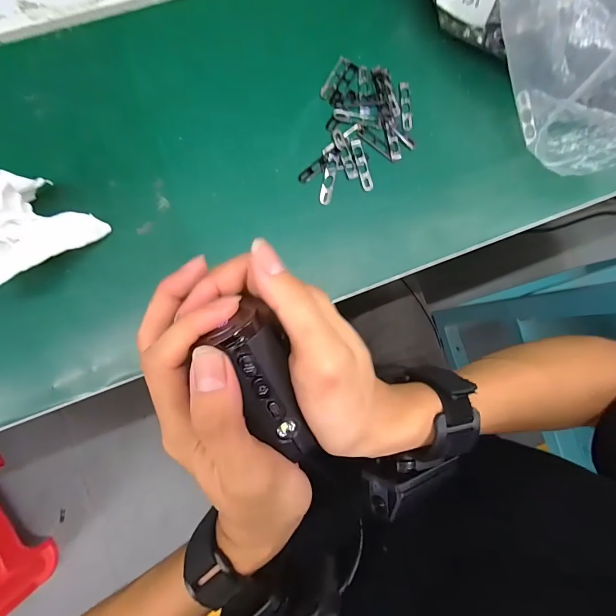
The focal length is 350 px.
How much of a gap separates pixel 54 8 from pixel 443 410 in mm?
439

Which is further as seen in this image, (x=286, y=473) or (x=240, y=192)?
(x=240, y=192)

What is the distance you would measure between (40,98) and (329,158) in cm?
25.2

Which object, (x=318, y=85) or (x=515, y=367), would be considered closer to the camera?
(x=515, y=367)

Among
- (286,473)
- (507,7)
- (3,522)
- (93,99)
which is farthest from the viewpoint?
(3,522)

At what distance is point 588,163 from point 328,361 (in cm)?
31.0

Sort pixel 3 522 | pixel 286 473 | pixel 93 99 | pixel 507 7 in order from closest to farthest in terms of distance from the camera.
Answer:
pixel 286 473, pixel 507 7, pixel 93 99, pixel 3 522

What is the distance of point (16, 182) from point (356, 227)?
10.10 inches

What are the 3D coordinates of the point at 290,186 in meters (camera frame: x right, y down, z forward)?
(-0.015, -0.106, 0.305)

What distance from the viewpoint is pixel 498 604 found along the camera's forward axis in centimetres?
23.0

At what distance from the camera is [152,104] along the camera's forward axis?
0.977ft

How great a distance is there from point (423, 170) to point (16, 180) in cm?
31.7

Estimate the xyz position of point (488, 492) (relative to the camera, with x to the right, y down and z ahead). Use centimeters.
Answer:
(12.9, 13.2, 25.1)

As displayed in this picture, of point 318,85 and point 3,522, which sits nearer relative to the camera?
point 318,85

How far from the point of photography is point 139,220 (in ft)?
0.956

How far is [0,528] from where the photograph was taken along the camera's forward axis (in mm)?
821

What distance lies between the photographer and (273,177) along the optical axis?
0.997 ft

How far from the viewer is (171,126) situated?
0.975ft

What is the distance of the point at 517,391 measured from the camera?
274 mm

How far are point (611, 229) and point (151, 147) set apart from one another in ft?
5.013

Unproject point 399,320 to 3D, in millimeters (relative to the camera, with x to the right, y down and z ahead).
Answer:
(124, 17, 476)

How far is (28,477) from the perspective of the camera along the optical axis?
0.869 metres

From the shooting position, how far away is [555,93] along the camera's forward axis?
288 mm
